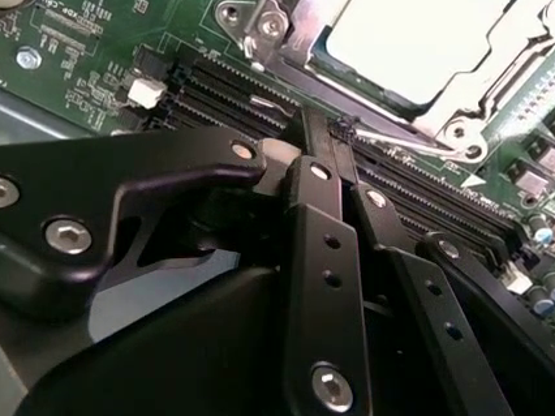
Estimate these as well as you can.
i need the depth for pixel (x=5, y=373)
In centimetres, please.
6.4 centimetres
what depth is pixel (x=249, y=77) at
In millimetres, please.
166 millimetres
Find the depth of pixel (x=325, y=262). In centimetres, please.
8.7 centimetres
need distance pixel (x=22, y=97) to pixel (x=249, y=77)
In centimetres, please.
8.0 centimetres
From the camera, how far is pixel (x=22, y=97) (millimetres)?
175 millimetres
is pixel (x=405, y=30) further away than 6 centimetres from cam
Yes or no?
yes
